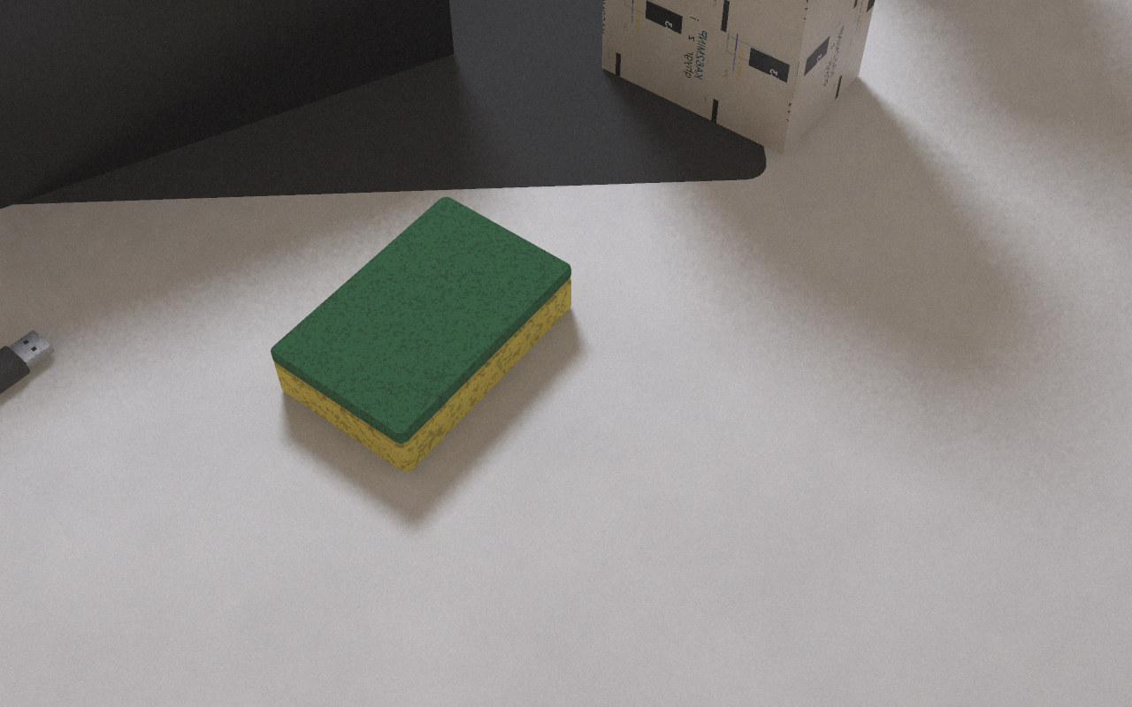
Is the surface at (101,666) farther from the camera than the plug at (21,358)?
no
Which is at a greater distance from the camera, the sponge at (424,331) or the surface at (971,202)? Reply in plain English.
Of the sponge at (424,331) and the surface at (971,202), the one with the larger depth is the surface at (971,202).
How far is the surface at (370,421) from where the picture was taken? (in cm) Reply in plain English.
From the lens, the surface at (370,421) is about 46.8 cm away.
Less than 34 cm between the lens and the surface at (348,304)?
no
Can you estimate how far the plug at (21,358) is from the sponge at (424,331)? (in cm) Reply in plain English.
The 3D distance between the sponge at (424,331) and the plug at (21,358) comes to 15.9 cm.
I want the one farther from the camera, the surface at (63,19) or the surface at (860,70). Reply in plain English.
Of the surface at (63,19) and the surface at (860,70), the more distant from the viewpoint is the surface at (860,70).
